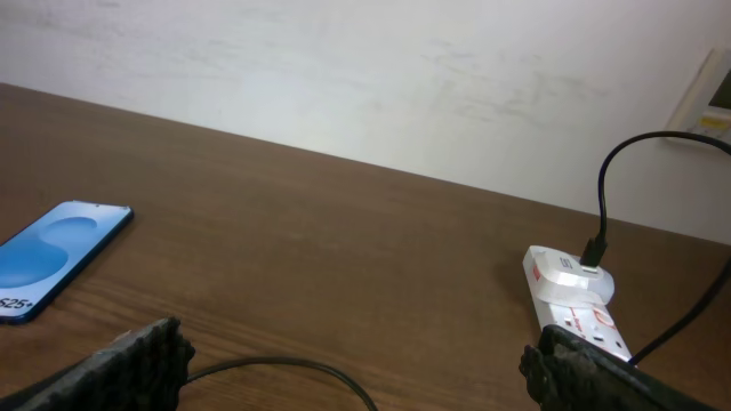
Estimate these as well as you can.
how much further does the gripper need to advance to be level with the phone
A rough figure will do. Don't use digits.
eight inches

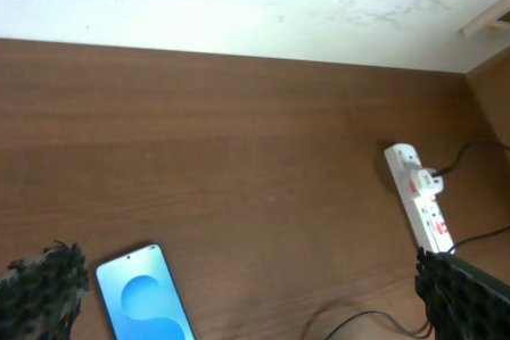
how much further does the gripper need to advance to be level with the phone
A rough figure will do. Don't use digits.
eight inches

